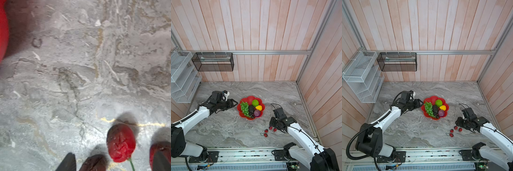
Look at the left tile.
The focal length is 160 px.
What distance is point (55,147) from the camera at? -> 20.0 centimetres.
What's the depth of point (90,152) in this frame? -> 17.8 centimetres.
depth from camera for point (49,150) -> 20.5 centimetres.
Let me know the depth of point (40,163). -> 21.6 centimetres.
